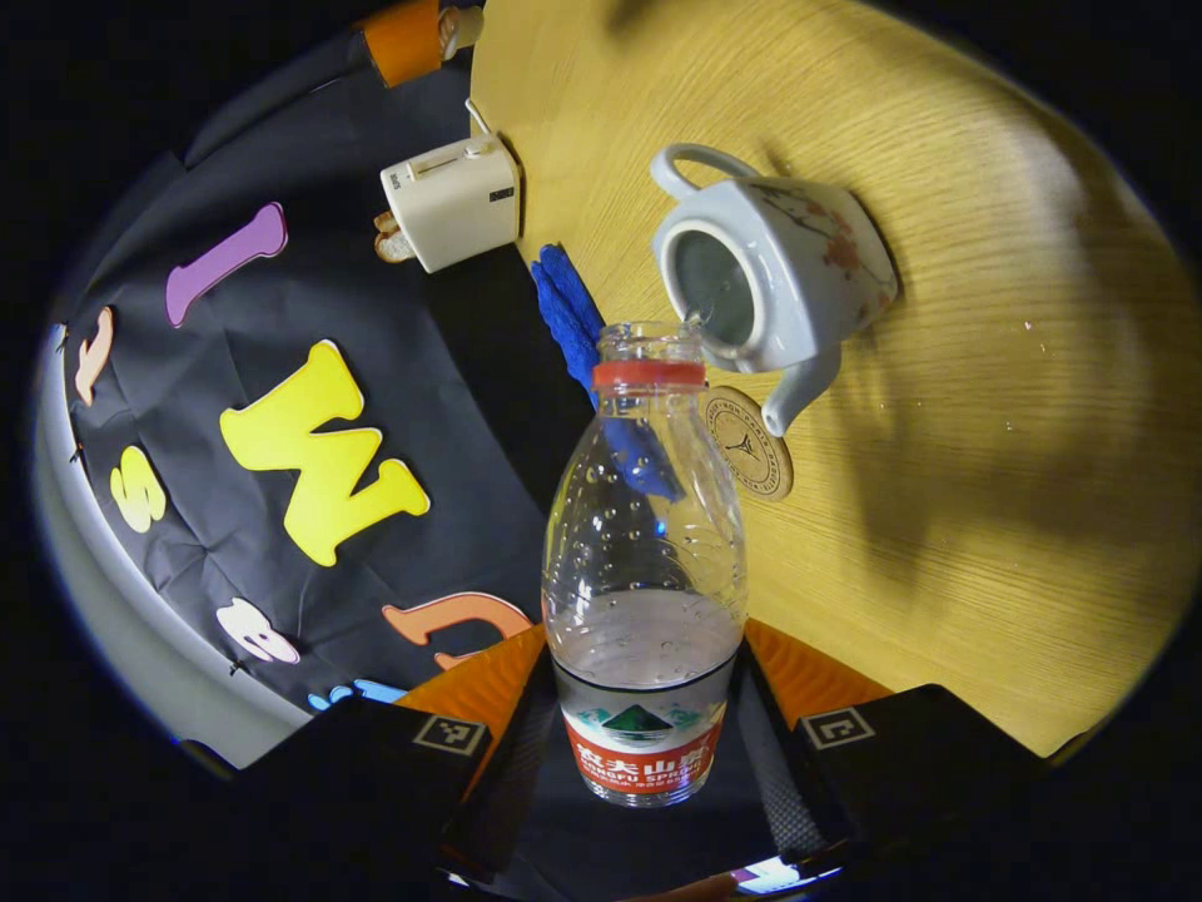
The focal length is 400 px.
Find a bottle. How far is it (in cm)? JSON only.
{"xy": [646, 534], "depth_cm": 9.1}
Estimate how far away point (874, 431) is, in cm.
17.0
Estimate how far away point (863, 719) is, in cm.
6.0
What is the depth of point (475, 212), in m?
0.364
